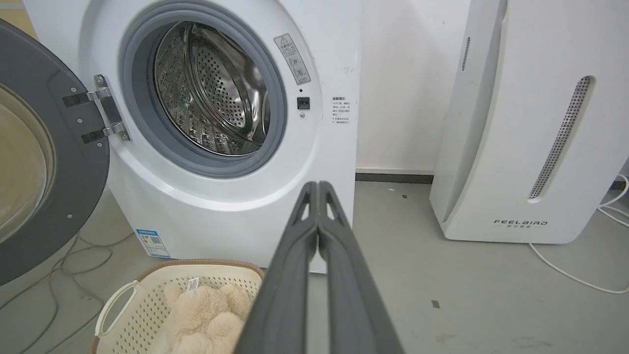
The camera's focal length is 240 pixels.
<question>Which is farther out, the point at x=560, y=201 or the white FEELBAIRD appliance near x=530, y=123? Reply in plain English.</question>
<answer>The point at x=560, y=201, it's more distant.</answer>
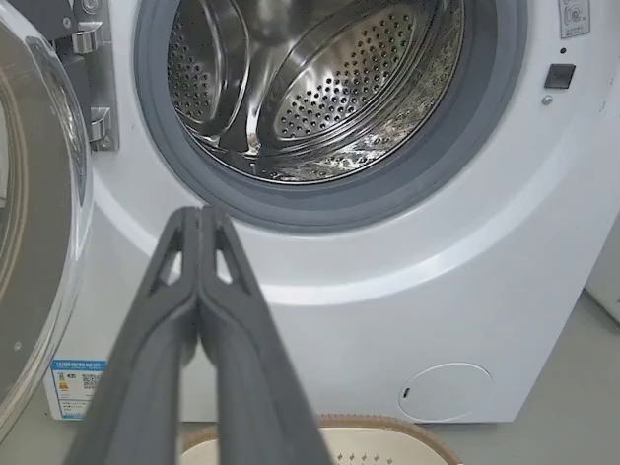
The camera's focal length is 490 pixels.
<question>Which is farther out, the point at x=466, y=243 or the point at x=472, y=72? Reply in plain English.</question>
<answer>The point at x=466, y=243, it's more distant.</answer>
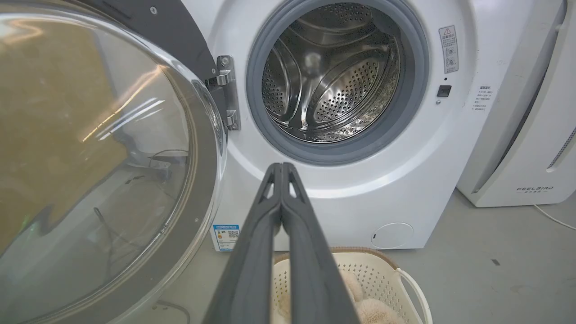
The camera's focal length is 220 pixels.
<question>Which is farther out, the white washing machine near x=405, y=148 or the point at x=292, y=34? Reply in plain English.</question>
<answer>The point at x=292, y=34, it's more distant.</answer>
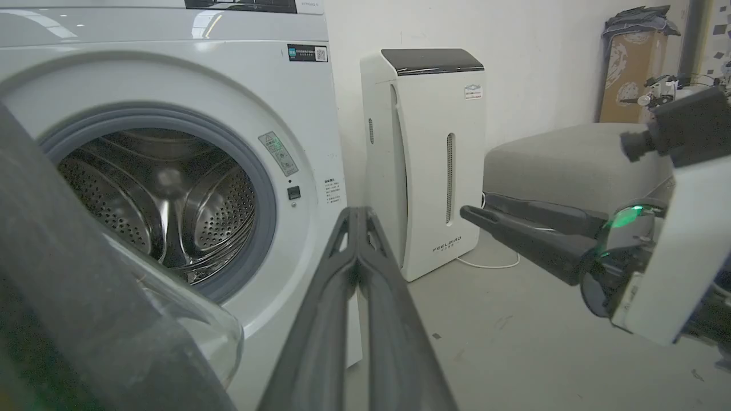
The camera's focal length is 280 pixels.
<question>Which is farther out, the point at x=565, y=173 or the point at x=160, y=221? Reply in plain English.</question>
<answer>The point at x=565, y=173, it's more distant.</answer>
